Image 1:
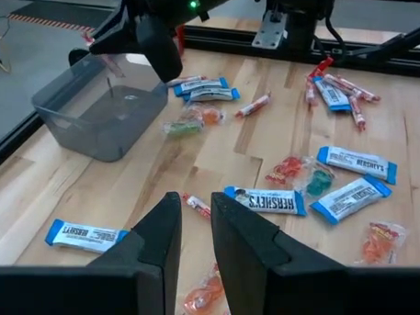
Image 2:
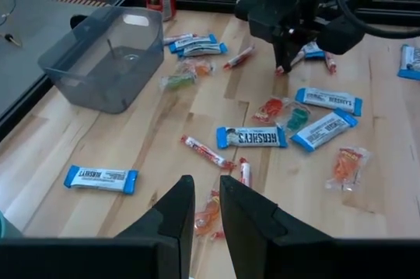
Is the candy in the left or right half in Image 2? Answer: Left
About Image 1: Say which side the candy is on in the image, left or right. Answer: Right
